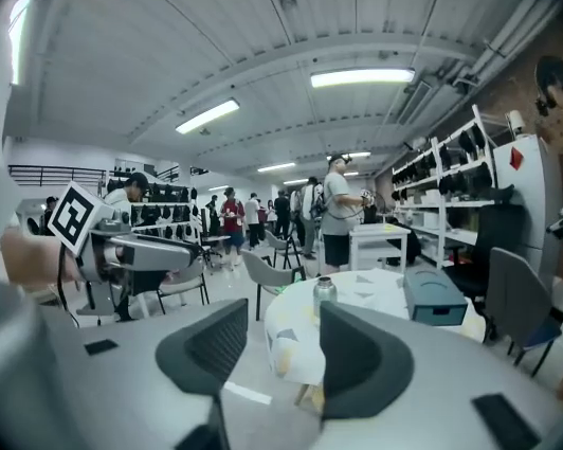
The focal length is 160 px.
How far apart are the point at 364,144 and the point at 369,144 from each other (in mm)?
170

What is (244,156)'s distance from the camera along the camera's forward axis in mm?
4240

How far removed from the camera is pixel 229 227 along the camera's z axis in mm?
3362

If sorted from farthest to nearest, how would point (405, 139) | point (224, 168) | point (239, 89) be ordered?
point (224, 168)
point (405, 139)
point (239, 89)

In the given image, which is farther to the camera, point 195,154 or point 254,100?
point 195,154

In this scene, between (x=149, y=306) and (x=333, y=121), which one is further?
(x=333, y=121)

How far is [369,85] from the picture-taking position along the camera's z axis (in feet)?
5.696

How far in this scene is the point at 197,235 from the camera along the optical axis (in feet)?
11.340

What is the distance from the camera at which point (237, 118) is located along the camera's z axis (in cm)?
256.9

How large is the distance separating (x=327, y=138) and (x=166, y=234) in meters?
4.166

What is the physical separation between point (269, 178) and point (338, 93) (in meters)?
2.990

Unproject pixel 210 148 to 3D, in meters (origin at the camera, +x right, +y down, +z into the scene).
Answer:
(-1.834, -1.939, 3.648)

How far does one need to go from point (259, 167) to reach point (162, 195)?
2.795m

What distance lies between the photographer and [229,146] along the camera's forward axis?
3.646 m

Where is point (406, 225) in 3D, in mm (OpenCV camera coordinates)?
(2652, 8, 2834)

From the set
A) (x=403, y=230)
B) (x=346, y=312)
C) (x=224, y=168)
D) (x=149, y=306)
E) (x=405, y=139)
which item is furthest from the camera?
(x=224, y=168)

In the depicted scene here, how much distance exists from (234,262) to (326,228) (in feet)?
7.825

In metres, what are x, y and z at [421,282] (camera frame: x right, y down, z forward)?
(0.445, 0.185, 0.390)

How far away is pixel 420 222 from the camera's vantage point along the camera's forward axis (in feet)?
7.719

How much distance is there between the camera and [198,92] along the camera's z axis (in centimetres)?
160.5

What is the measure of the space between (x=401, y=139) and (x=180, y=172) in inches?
227.78

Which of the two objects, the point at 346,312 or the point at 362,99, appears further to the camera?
the point at 362,99

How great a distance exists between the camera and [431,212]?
6.628ft
